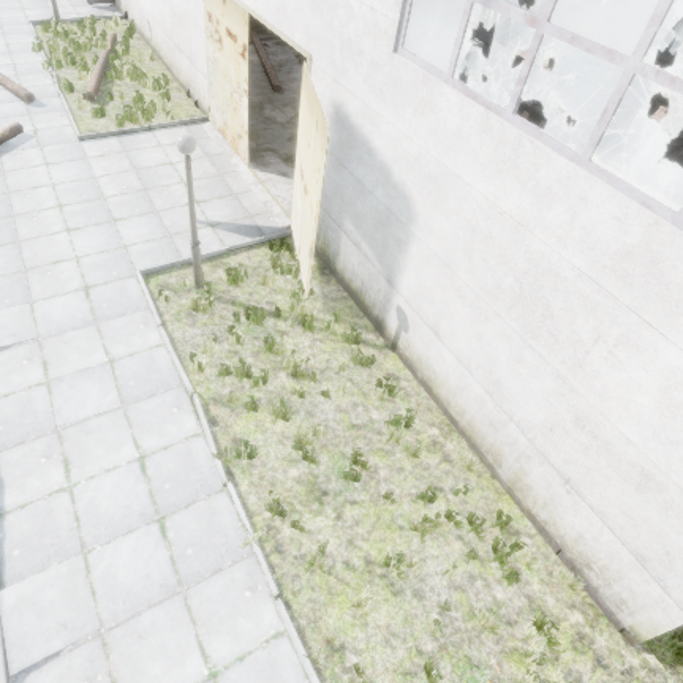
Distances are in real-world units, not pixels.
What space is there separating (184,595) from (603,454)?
546cm

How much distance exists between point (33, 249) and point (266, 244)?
4.97m

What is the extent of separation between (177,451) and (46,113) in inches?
477

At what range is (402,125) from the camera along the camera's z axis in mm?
7340

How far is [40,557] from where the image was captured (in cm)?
675

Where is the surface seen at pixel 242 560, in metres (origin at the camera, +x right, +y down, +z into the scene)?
(-1.36, 2.89, 7.12)

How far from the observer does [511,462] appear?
314 inches

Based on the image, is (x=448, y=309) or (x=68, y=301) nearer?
(x=448, y=309)

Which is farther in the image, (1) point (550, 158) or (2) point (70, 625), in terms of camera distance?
(2) point (70, 625)

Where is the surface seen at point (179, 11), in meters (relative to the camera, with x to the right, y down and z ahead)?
(-4.90, -9.96, 13.91)

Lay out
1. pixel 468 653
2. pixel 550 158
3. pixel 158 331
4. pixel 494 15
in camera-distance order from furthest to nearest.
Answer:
pixel 494 15 → pixel 158 331 → pixel 468 653 → pixel 550 158

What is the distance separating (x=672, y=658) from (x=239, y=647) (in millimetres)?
5470

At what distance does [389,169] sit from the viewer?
797cm

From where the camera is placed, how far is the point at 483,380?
25.8ft

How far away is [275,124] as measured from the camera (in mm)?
14910

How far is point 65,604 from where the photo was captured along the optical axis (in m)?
6.45

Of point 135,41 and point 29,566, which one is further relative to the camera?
point 135,41

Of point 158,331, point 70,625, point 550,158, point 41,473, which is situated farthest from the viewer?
point 158,331

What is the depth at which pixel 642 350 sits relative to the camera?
5476 millimetres

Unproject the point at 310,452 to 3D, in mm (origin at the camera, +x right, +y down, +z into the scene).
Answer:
(-517, 1707, 8249)

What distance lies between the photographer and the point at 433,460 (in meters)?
8.49

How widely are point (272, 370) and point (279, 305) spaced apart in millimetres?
1610

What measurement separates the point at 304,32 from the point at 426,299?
5.39 meters
